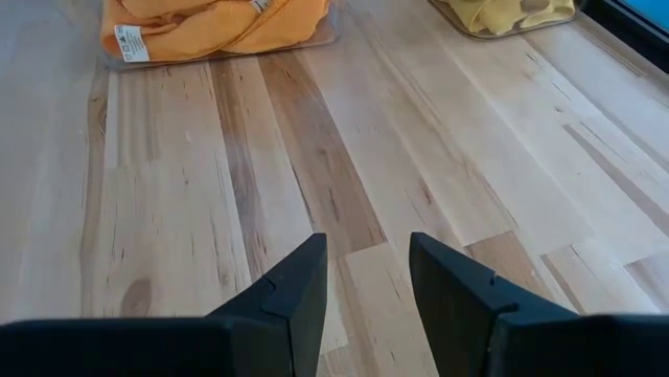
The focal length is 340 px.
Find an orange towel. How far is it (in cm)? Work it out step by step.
Location: (191, 27)
Edge pixels: (101, 30), (314, 30)
Apparent span = 314 - 101 = 213 px
Actual span ~ 18.4 cm
Depth = focal length * actual span / apparent span = 340 * 18.4 / 213 = 29.4 cm
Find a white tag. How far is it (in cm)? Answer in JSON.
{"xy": [129, 36], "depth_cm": 28.9}
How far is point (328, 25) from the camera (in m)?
0.356
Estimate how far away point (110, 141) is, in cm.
26.3
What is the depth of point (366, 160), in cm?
25.8
